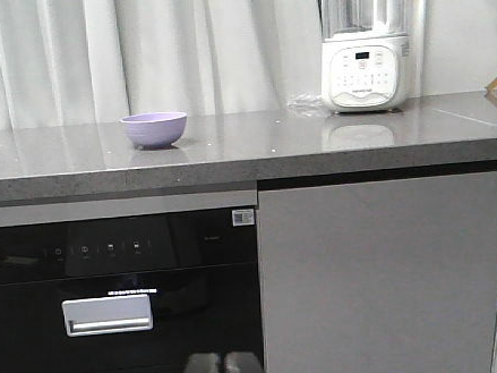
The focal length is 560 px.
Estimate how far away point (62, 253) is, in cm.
102.7
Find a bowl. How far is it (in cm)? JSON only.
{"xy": [157, 129], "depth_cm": 107.1}
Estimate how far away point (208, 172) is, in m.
0.967
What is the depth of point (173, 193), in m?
0.990
